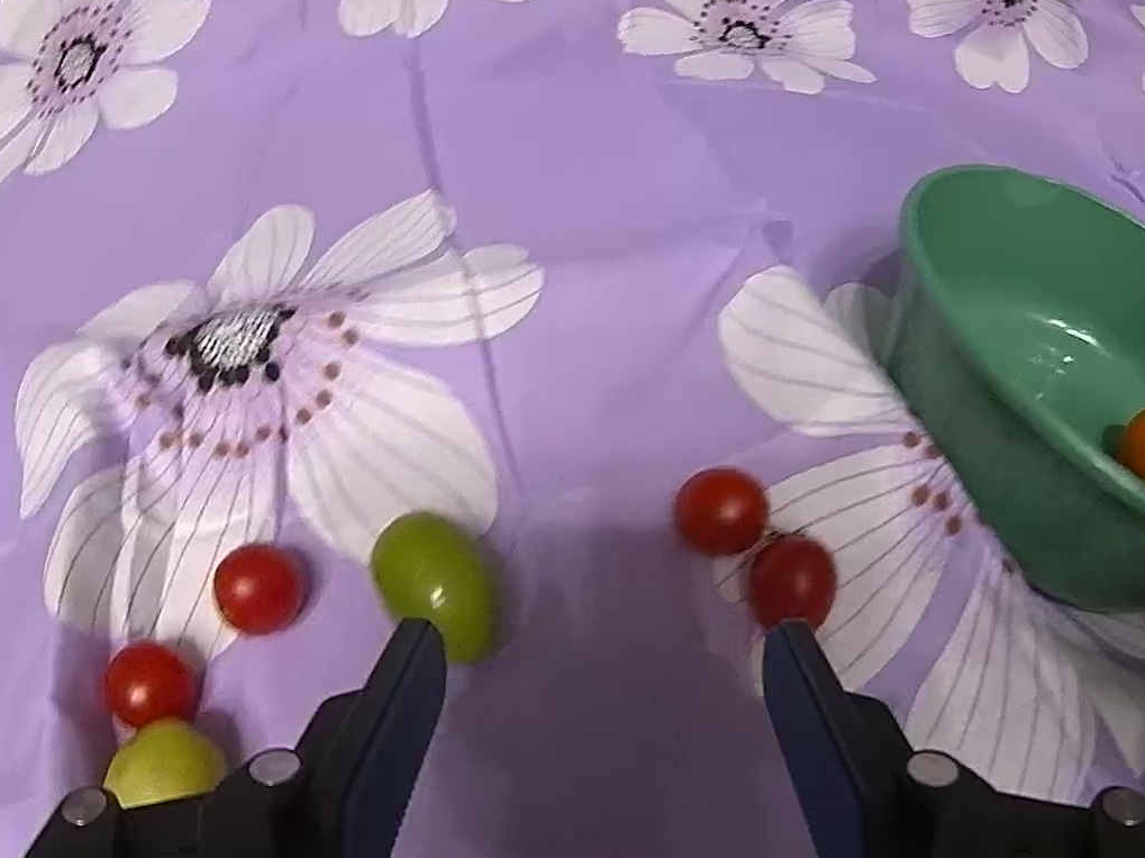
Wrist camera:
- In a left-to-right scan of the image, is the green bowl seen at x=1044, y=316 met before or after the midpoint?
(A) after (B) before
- (A)
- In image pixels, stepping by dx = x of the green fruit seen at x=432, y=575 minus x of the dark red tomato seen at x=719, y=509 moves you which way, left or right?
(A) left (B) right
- (A)
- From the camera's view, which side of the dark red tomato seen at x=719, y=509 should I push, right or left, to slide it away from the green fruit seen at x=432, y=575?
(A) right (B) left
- (B)
